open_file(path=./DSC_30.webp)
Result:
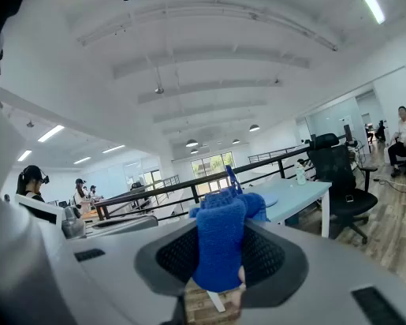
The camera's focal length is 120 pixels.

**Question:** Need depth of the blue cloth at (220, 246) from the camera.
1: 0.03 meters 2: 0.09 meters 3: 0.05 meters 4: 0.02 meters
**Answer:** 2: 0.09 meters

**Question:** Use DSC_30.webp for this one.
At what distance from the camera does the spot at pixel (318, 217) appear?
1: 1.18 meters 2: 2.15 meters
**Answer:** 1: 1.18 meters

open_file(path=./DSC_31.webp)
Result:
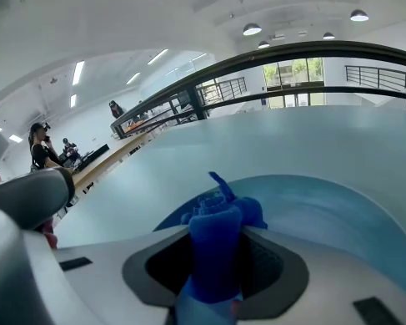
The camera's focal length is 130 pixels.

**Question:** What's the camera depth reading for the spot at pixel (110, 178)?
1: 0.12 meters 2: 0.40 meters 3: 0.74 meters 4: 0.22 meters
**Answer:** 2: 0.40 meters

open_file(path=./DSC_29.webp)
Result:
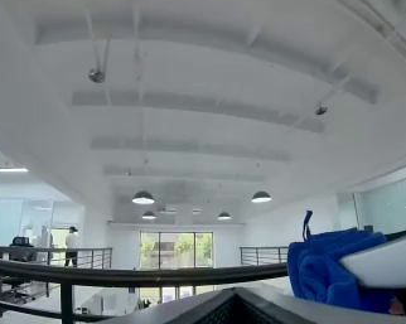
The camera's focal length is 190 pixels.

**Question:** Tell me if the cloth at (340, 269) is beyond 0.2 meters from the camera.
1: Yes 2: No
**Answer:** 2: No

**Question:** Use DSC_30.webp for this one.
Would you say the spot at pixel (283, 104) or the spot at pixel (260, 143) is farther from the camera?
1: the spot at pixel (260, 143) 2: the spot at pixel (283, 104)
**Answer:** 1: the spot at pixel (260, 143)

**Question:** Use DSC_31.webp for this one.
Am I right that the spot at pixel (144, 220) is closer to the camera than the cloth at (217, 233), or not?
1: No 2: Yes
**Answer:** 1: No

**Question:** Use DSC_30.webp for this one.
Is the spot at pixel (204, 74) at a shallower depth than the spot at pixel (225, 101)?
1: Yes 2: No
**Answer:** 1: Yes

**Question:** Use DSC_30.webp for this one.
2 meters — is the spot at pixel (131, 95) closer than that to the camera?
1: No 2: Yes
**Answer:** 1: No

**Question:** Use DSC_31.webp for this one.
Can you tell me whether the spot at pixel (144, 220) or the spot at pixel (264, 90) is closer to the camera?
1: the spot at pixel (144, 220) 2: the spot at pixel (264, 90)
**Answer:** 1: the spot at pixel (144, 220)

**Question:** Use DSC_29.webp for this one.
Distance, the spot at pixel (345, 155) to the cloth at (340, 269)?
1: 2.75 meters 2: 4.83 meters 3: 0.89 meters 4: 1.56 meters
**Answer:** 2: 4.83 meters

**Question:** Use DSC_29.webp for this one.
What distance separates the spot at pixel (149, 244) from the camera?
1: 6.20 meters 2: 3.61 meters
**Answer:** 1: 6.20 meters

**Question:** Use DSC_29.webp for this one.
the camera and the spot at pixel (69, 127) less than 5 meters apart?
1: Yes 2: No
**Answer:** 1: Yes

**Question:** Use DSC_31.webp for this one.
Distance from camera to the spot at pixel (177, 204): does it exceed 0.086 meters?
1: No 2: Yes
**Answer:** 2: Yes

